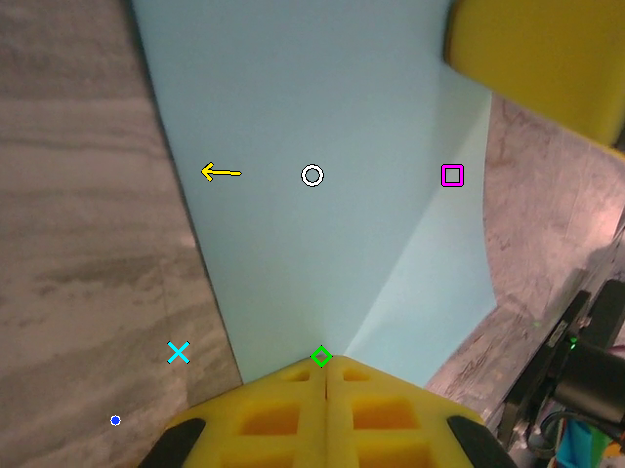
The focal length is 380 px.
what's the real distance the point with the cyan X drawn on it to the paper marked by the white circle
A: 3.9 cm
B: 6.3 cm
A
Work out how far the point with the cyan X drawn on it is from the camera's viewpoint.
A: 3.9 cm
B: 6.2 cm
B
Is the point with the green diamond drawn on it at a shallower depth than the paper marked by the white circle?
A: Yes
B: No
B
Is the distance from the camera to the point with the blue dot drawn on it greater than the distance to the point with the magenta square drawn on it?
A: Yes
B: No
B
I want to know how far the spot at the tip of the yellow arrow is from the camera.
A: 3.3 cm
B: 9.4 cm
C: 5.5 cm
C
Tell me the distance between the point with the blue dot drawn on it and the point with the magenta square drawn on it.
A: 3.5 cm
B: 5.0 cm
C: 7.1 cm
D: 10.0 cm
D
